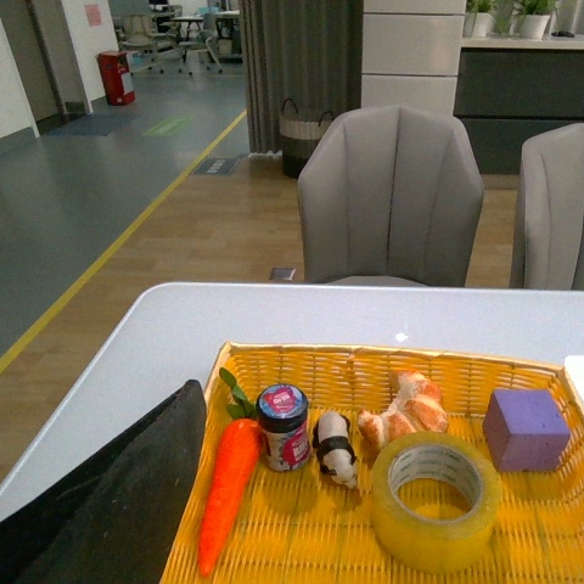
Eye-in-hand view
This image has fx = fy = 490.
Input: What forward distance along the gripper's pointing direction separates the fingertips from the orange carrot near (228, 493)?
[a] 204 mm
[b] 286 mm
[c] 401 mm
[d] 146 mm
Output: a
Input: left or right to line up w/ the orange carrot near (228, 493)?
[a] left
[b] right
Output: a
